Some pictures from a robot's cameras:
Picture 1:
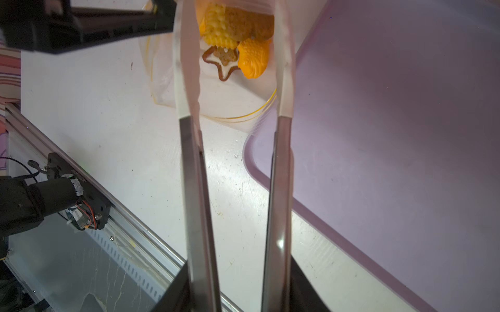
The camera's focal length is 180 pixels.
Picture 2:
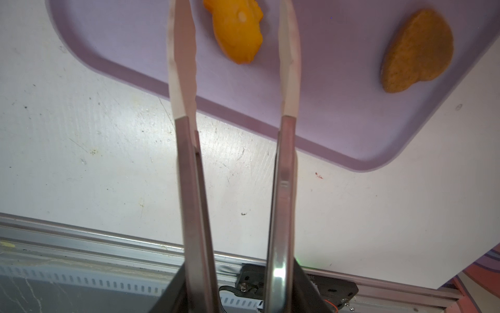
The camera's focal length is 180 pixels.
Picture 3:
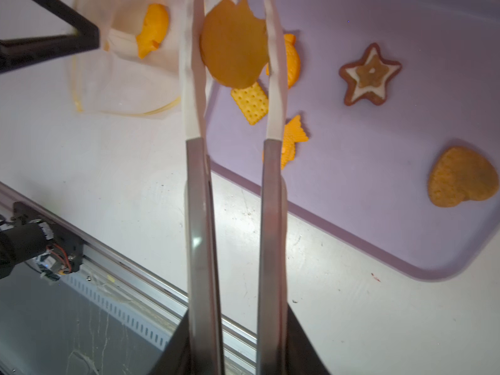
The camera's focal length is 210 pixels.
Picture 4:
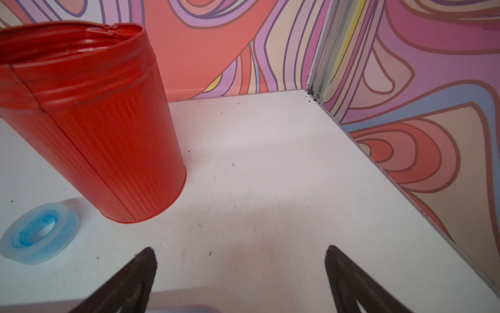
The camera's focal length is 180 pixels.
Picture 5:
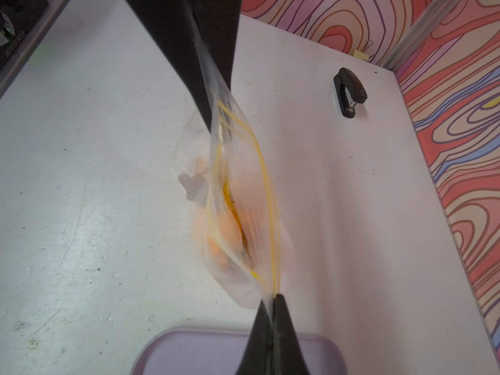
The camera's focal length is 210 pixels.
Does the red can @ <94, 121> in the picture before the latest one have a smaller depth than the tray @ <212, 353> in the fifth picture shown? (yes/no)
Yes
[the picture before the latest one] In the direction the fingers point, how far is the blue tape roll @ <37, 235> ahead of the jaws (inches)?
Approximately 2.4 in
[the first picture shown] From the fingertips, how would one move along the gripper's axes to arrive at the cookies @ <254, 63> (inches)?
0.4 in to the right, then 3.4 in up, then 5.6 in forward
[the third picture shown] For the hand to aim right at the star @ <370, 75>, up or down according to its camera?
Up
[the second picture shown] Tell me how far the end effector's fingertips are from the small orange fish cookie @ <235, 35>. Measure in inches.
Approximately 5.3 in
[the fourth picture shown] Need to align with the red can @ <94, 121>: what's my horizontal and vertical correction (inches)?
4.0 in to the left, then 2.1 in up
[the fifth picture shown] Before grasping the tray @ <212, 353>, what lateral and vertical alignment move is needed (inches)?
2.6 in to the left, then 5.9 in down
